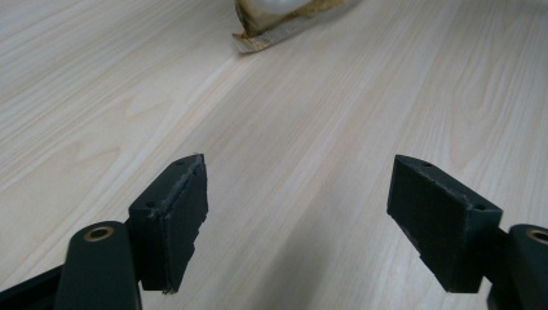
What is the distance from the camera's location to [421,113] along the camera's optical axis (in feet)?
0.594

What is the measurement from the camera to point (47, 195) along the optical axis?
14.2 centimetres

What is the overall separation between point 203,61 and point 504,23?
249mm

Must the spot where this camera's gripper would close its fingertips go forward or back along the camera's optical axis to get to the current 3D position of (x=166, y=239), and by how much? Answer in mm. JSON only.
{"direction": "back", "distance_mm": 46}

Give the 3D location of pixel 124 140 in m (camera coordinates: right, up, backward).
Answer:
(-0.086, 0.009, -0.161)

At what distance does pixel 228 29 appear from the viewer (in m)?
0.213

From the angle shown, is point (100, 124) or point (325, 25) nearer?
point (100, 124)

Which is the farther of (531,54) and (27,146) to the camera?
(531,54)

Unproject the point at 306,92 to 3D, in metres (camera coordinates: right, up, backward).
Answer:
(0.022, 0.041, -0.185)

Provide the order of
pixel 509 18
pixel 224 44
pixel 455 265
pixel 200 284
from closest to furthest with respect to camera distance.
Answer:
pixel 455 265, pixel 200 284, pixel 224 44, pixel 509 18

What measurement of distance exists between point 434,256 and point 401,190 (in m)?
0.022

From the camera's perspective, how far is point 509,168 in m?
0.163

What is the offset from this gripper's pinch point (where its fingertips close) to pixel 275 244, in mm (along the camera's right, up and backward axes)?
(-9, -36, -22)

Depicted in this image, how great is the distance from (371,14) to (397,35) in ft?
0.098

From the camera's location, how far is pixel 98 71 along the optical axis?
186 mm

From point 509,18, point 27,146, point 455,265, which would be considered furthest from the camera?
point 509,18

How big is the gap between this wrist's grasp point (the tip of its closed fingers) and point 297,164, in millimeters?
45

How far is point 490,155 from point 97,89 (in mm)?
246

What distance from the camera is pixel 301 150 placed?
16.3 cm

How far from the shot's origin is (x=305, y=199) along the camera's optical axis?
0.148m

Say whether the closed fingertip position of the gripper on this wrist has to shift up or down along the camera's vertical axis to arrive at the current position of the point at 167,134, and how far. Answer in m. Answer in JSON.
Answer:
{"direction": "up", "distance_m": 0.019}

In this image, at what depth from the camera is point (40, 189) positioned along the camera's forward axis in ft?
0.472

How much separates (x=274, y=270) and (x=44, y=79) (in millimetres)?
187

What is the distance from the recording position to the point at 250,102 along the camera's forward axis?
0.586 feet

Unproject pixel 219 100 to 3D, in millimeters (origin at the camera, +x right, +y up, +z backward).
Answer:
(-35, 35, -179)

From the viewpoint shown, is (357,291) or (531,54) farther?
(531,54)
